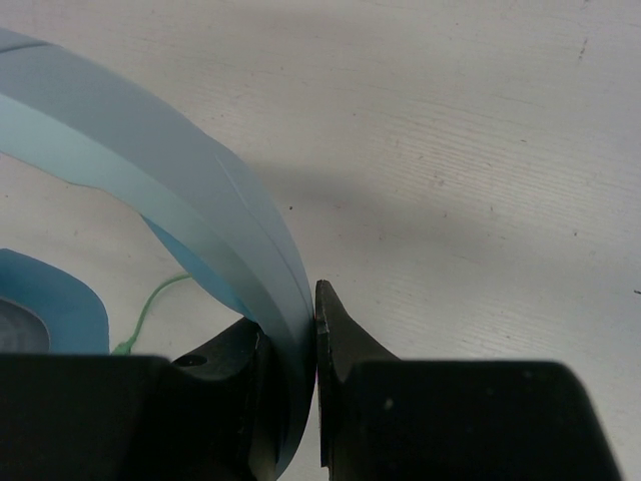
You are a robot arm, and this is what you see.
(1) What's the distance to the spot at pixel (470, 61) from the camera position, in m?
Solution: It's roughly 0.257 meters from the lens.
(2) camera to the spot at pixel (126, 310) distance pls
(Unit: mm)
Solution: It's 374 millimeters away.
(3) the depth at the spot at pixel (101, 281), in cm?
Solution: Roughly 38.0 centimeters from the viewpoint.
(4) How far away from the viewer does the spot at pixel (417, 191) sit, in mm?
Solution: That's 278 millimeters.
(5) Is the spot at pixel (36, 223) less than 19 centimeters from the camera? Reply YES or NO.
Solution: NO.
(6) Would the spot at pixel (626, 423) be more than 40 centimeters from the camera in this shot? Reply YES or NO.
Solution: NO.
